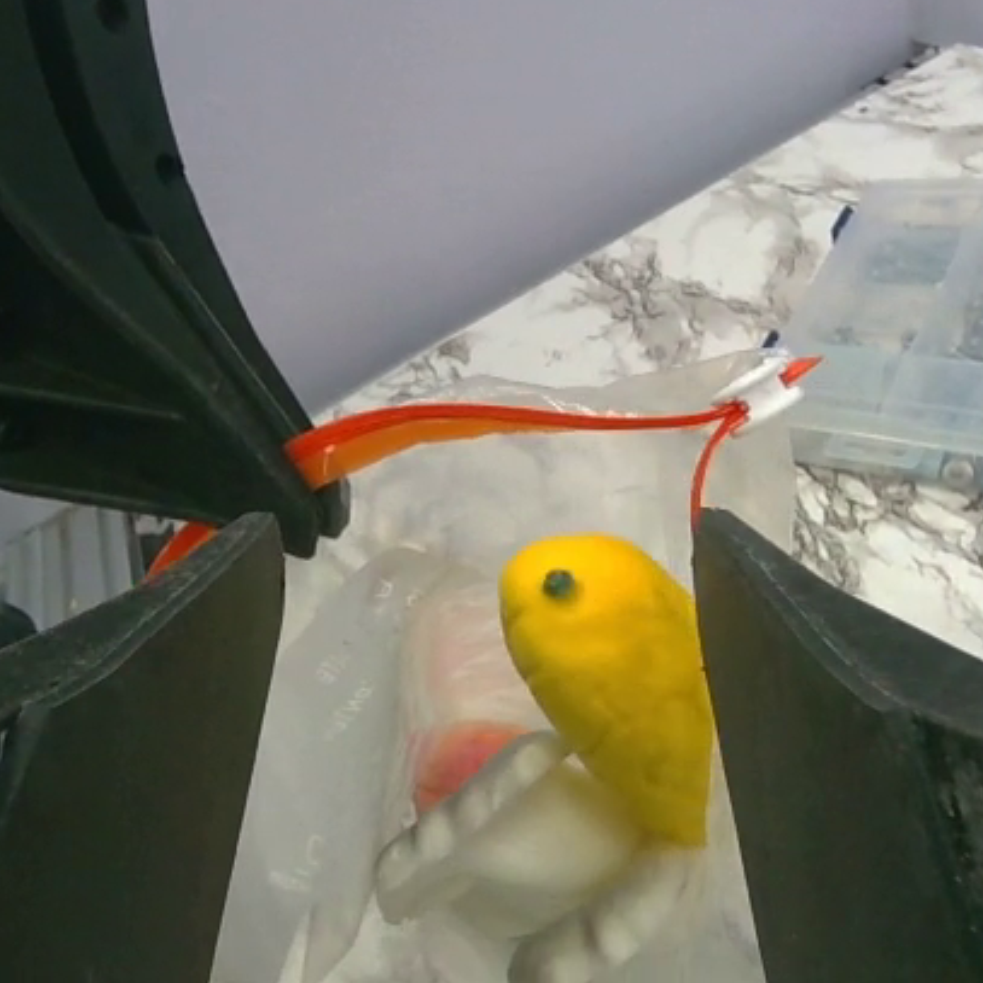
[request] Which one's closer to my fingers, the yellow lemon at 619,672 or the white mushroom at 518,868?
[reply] The yellow lemon is the closer one.
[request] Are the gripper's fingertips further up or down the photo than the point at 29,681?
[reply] In the photo, the gripper's fingertips appear further up.
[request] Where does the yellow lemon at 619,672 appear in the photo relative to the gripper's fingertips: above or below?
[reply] The yellow lemon at 619,672 appears below the gripper's fingertips in the photo.
